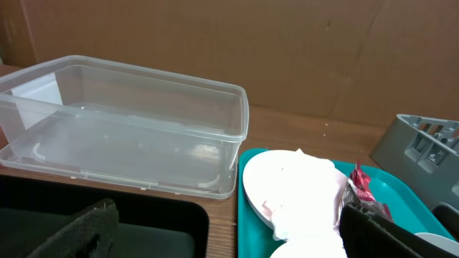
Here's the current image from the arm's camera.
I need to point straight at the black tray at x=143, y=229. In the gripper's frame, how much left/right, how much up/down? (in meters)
It's 0.097 meters to the left and 0.144 meters down in the gripper's frame.
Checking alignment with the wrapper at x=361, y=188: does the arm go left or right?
Right, judging by the image.
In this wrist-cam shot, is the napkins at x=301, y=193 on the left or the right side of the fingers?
Right, judging by the image.
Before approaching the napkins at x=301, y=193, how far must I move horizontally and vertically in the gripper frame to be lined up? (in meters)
To line the gripper up with the napkins at x=301, y=193 in its own frame, it should move 0.109 meters to the right and 0.171 meters down.
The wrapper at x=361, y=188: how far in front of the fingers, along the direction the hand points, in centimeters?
That'd be 19.1 centimeters.
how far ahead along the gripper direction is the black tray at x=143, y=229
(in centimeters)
About 11.4 centimeters, forward only.
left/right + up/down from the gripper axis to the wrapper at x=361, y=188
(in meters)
To line the gripper up with the wrapper at x=361, y=188 in its own frame, it should move 0.189 meters to the right and 0.149 meters down.
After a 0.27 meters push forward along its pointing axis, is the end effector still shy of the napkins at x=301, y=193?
No
